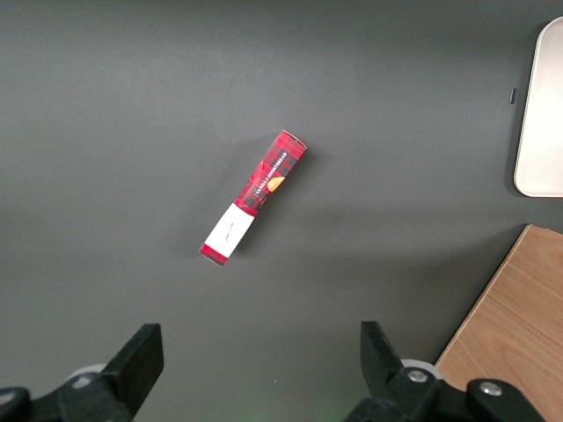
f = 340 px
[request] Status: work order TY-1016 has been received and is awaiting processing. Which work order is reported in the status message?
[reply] The work order reported is TY-1016.
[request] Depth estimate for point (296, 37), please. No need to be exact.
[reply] That's 0.50m.
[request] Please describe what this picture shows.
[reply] A slim red plaid package with a white section lies on a grey surface, with a pale rounded-corner object and a wood-grain object at the right and two black gripper fingers at the bottom.
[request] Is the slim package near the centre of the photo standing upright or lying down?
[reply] It is lying down on the grey surface.
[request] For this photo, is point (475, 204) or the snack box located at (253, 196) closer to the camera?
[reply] The snack box located at (253, 196), by the look of it.
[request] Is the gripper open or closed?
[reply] It is open.
